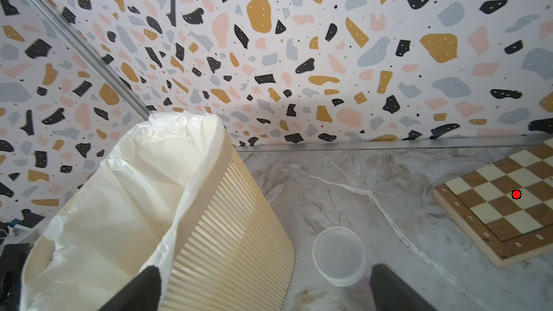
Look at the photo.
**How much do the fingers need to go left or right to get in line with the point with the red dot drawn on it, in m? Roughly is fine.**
Best guess: 0.36 m right.

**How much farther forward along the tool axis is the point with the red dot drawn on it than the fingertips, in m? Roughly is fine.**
Still 0.20 m.

